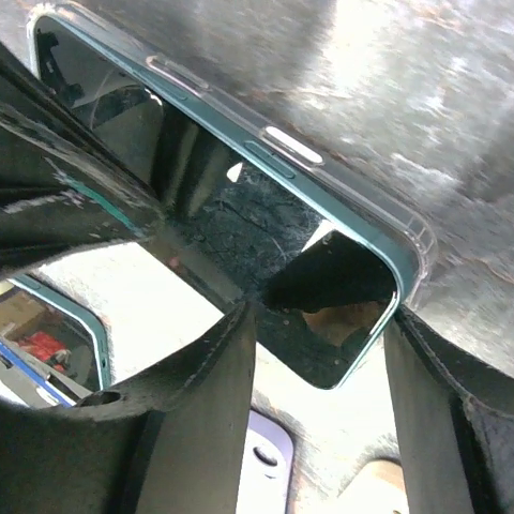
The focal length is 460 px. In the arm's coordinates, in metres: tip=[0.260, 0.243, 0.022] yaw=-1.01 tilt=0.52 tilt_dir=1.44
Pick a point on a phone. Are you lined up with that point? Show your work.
Phone: at (286, 232)
Spot straight below the gripper: (327, 302)
Gap right in the image ≈ -0.015 m
Gap up in the image ≈ 0.021 m
Image right, in the arm's axes = (cos(yaw), sin(yaw)) = (cos(-1.01), sin(-1.01)) = (0.532, -0.847)
Image up, in the arm's axes = (-sin(yaw), cos(yaw)) = (0.847, 0.532)
Move = gap right * image right + gap up * image up = -0.015 * (0.532, -0.847) + 0.021 * (0.847, 0.532) = (0.010, 0.024) m
Target = tip + move = (0.260, 0.243) + (0.010, 0.024) = (0.270, 0.267) m
Length of the move = sqrt(0.010^2 + 0.024^2) = 0.026 m
Lined up (within 0.02 m)? 0.026 >= 0.02, so no
